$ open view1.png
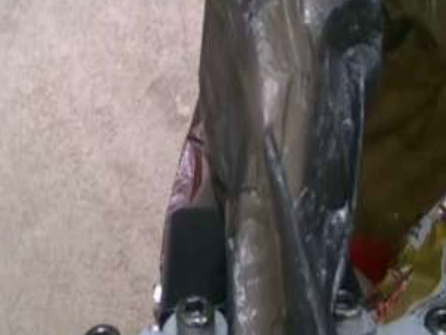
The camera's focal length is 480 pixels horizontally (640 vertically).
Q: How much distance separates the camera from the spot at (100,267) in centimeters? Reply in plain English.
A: In this image, the depth of the spot at (100,267) is roughly 52.8 cm.
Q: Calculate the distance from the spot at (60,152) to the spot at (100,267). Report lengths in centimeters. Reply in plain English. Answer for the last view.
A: A straight line from the spot at (60,152) to the spot at (100,267) would be 13.9 cm long.
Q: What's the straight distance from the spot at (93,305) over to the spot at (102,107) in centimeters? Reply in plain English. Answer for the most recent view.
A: The real-world distance between the spot at (93,305) and the spot at (102,107) is approximately 20.9 cm.
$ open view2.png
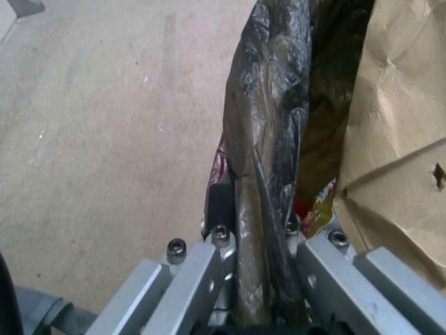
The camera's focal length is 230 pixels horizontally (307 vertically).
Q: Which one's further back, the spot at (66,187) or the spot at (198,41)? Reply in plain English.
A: Measured from the camera, the farther of the spot at (66,187) and the spot at (198,41) is the spot at (198,41).
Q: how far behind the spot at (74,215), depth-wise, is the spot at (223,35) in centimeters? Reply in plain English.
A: From the camera, the spot at (223,35) is more distant than the spot at (74,215) by 22.6 cm.
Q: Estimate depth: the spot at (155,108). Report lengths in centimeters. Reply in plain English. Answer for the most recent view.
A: The spot at (155,108) has a depth from the camera of 62.8 cm.
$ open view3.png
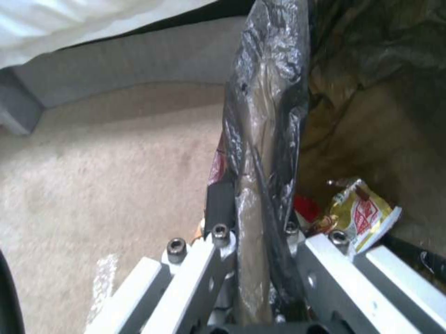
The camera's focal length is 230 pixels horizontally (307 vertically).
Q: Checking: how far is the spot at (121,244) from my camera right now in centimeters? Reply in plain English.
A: The spot at (121,244) has a depth from the camera of 51.6 cm.
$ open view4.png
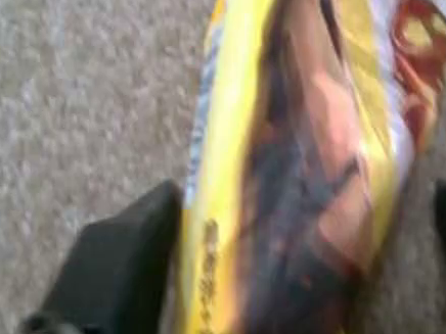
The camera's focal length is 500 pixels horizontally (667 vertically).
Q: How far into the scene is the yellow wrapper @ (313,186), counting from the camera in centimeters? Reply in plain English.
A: The depth at the yellow wrapper @ (313,186) is 7.0 cm.
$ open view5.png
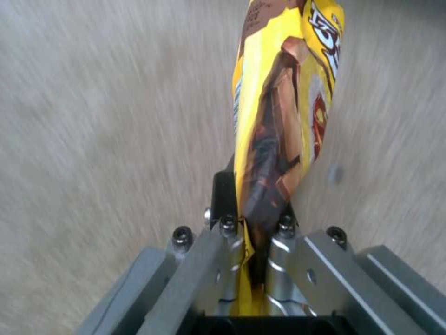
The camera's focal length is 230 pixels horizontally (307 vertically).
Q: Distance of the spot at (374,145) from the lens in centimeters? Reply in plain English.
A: The distance between the camera and the spot at (374,145) comes out to 18.4 cm.
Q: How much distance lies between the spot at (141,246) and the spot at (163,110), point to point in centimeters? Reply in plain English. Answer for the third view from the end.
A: As the crow flies, the spot at (141,246) to the spot at (163,110) is 31.3 cm.
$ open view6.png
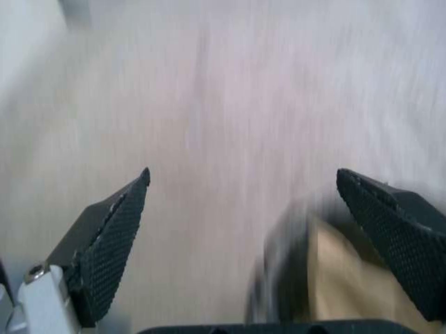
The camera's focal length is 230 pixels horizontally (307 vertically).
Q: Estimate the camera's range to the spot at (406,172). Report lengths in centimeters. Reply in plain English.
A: Relative to the camera, the spot at (406,172) sits at a depth of 51.6 cm.
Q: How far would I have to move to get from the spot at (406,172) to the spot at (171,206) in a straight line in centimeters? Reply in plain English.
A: The spot at (406,172) and the spot at (171,206) are 55.2 cm apart.
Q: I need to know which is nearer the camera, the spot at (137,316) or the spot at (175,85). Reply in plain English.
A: When the spot at (137,316) and the spot at (175,85) are compared by distance to the camera, the closer is the spot at (137,316).
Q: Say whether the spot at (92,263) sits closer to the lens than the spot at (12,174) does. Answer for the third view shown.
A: yep
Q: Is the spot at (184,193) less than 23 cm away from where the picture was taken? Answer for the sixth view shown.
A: nope
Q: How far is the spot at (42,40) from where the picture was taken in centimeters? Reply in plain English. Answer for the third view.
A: Relative to the camera, the spot at (42,40) sits at a depth of 51.7 cm.
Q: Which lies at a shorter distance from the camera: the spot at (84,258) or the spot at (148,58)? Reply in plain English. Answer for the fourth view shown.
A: The spot at (84,258) and the spot at (148,58) differ in depth, and the closer of them is the spot at (84,258).
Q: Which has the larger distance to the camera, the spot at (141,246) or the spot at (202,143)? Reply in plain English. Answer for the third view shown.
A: Of the spot at (141,246) and the spot at (202,143), the one sitting further away is the spot at (202,143).
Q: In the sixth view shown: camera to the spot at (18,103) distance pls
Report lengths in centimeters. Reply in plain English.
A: The photo places the spot at (18,103) at a depth of 60.7 cm.
